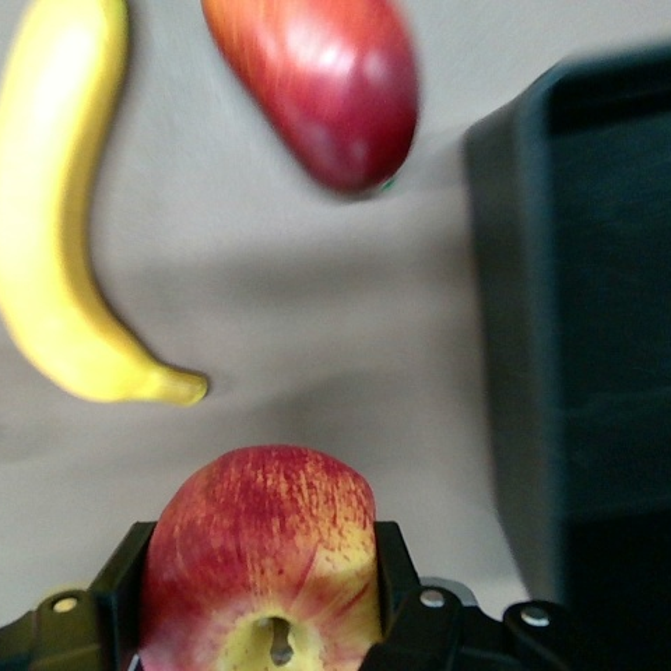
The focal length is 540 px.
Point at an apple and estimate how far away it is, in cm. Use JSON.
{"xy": [263, 552], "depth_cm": 13.2}
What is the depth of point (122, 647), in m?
0.13
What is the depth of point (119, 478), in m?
0.30
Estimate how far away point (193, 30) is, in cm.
23.2
